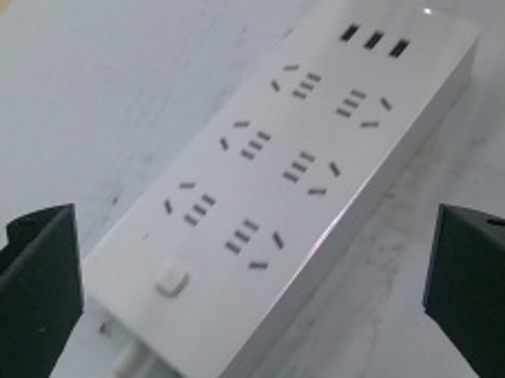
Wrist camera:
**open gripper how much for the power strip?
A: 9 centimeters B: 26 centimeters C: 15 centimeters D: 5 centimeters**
A

